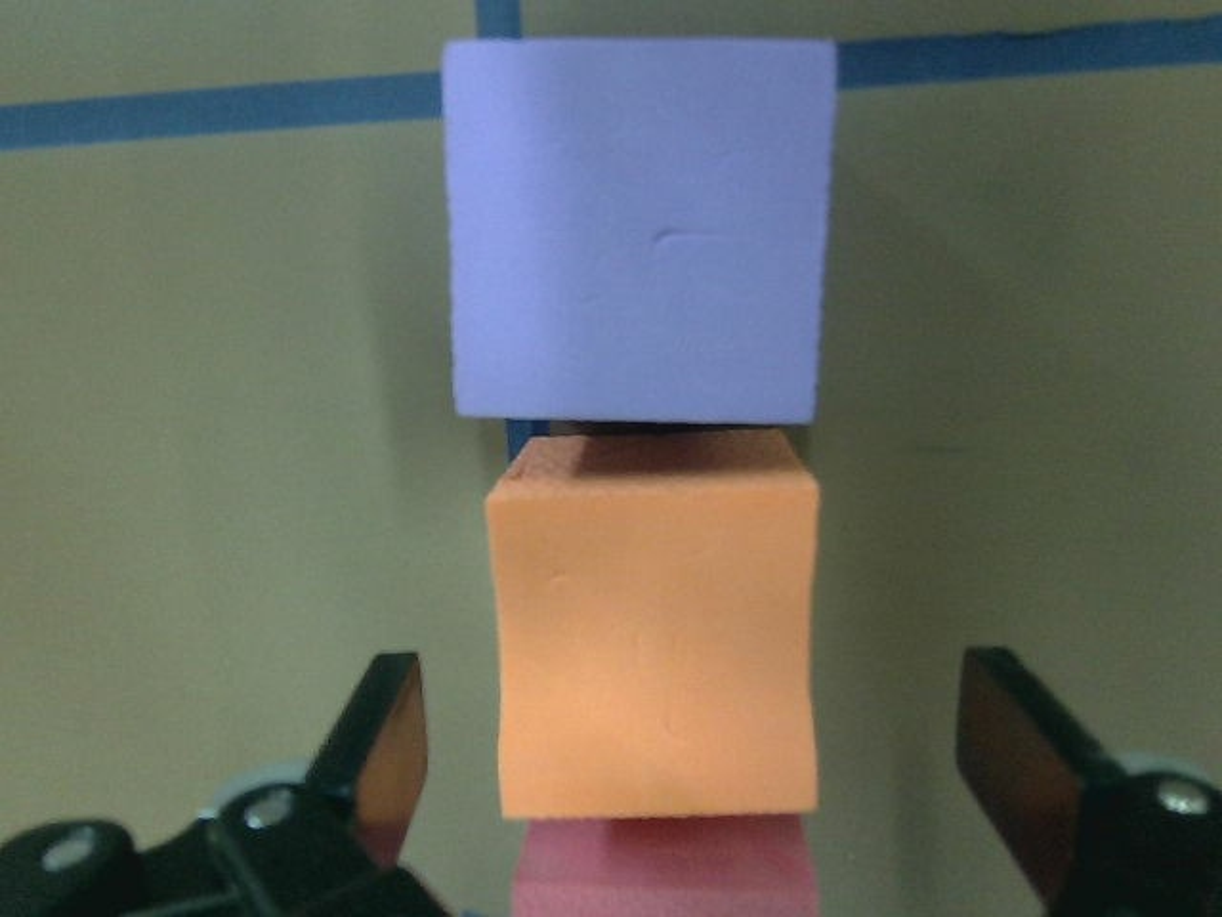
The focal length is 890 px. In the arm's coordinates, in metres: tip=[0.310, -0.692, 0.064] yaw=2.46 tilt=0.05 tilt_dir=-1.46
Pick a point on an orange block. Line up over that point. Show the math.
Orange block: pixel (652, 631)
Where the gripper would land: (690, 672)
Gap right in the image ~ -0.006 m
Gap up in the image ~ 0.009 m
Image right, in the arm's axes = (cos(yaw), sin(yaw)) = (cos(2.46), sin(2.46)) = (-0.777, 0.630)
Image up, in the arm's axes = (-sin(yaw), cos(yaw)) = (-0.630, -0.777)
Move = gap right * image right + gap up * image up = -0.006 * (-0.777, 0.630) + 0.009 * (-0.630, -0.777) = (-0.001, -0.011) m
Target = tip + move = (0.310, -0.692) + (-0.001, -0.011) = (0.309, -0.703) m
Length of the move = sqrt((-0.001)**2 + (-0.011)**2) = 0.011 m
Lined up already (within 0.02 m)? 0.011 < 0.02, so yes
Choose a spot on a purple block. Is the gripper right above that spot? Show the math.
Purple block: pixel (642, 230)
Where the gripper would land: (690, 672)
Gap right in the image ~ -0.007 m
Gap up in the image ~ 0.077 m
Image right, in the arm's axes = (cos(yaw), sin(yaw)) = (cos(2.46), sin(2.46)) = (-0.777, 0.630)
Image up, in the arm's axes = (-sin(yaw), cos(yaw)) = (-0.630, -0.777)
Move = gap right * image right + gap up * image up = -0.007 * (-0.777, 0.630) + 0.077 * (-0.630, -0.777) = (-0.043, -0.064) m
Target = tip + move = (0.310, -0.692) + (-0.043, -0.064) = (0.267, -0.756) m
Length of the move = sqrt((-0.043)**2 + (-0.064)**2) = 0.077 m
Lined up (within 0.02 m)? 0.077 >= 0.02, so no
